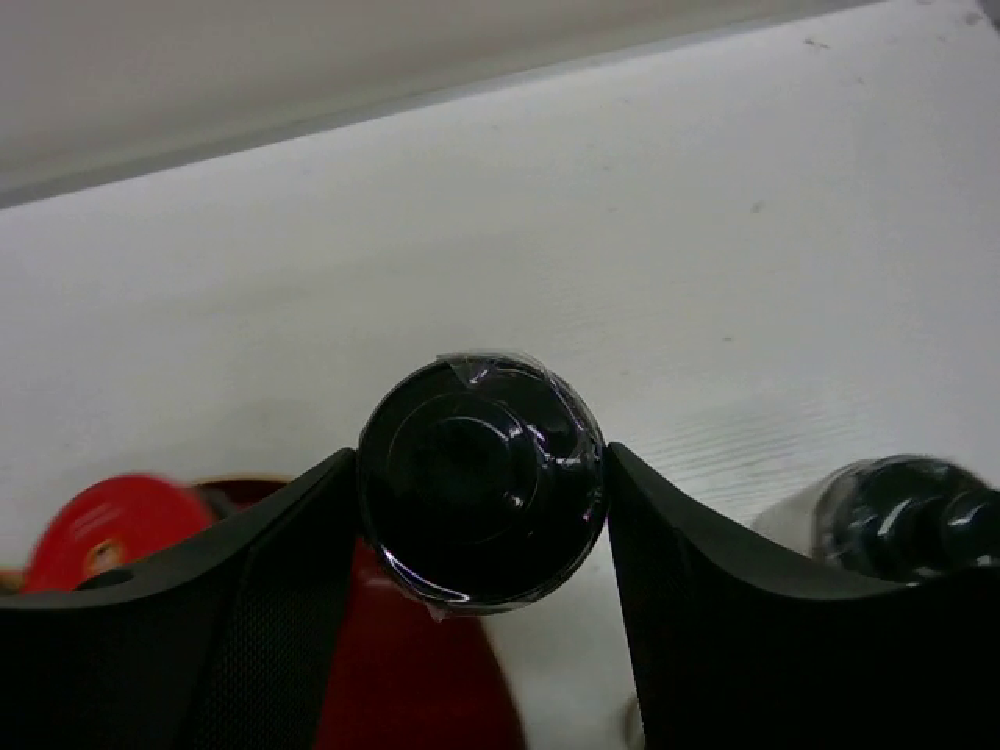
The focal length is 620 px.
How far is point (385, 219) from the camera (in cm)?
40.6
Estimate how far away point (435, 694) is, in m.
0.30
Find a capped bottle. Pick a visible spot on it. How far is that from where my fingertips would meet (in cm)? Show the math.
Where the fingertips would meet: pixel (482, 460), depth ~ 14.9 cm
Capped bottle: pixel (480, 477), depth ~ 12.5 cm
Forward = object depth - fingertip depth = 12.5 - 14.9 = -2.4 cm
Right of the fingertips ~ 0.0 cm
Down from the fingertips ~ 0.0 cm
Straight-line distance = sqrt(forward**2 + right**2 + down**2) = sqrt((-2.4)**2 + 0.0**2 + 0.0**2) = 2.4 cm
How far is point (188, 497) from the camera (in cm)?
20.7
